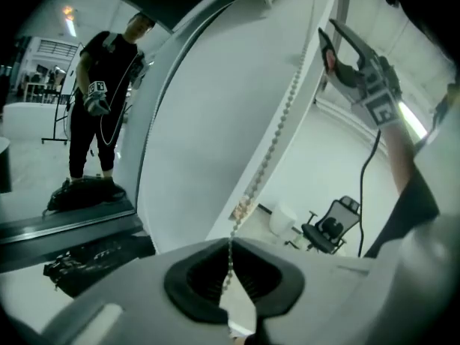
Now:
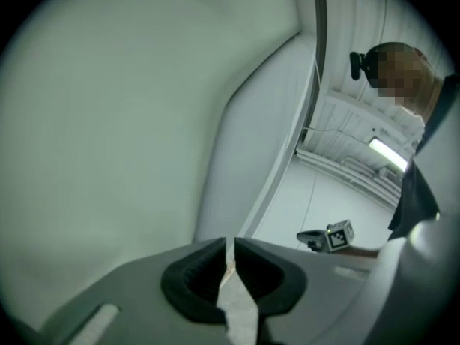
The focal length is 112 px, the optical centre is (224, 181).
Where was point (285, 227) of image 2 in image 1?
[299, 179]
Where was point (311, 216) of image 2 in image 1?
[326, 170]
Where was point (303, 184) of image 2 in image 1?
[321, 137]
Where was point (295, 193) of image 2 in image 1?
[312, 145]
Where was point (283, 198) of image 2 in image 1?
[299, 149]
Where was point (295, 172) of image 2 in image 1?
[314, 123]
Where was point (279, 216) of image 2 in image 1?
[294, 167]
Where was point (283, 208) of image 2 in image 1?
[299, 160]
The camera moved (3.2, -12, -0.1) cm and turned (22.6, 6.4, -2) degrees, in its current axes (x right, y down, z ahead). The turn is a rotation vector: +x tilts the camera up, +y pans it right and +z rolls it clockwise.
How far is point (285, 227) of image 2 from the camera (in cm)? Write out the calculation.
Match in image 1: (299, 179)
Lens distortion: too large to triangulate
Depth ≈ 209.7 cm
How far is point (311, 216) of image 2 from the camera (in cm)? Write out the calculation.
Match in image 1: (326, 170)
Lens distortion: too large to triangulate
Depth ≈ 197.6 cm
